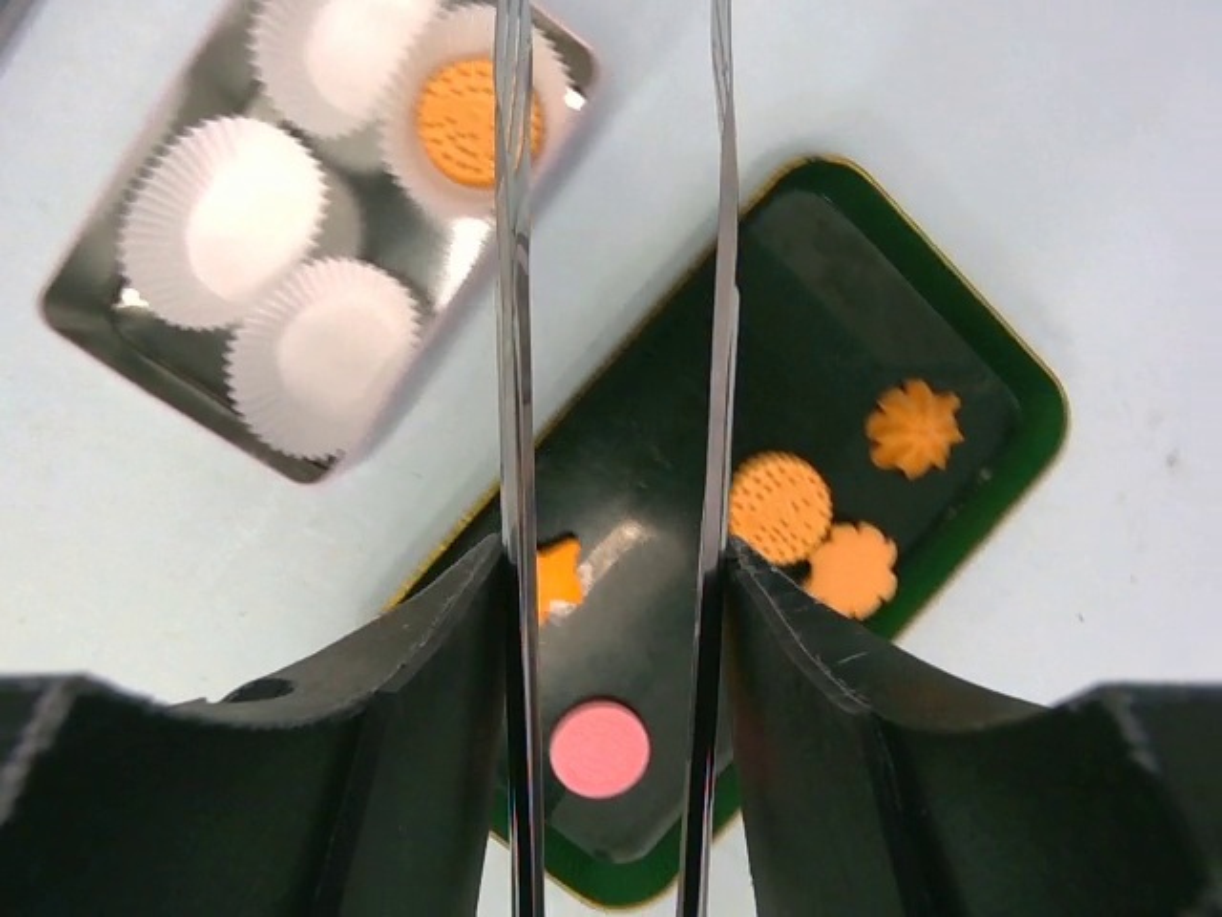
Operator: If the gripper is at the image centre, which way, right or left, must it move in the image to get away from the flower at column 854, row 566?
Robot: left
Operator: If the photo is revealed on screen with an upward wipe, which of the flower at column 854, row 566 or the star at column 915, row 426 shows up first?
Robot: the flower
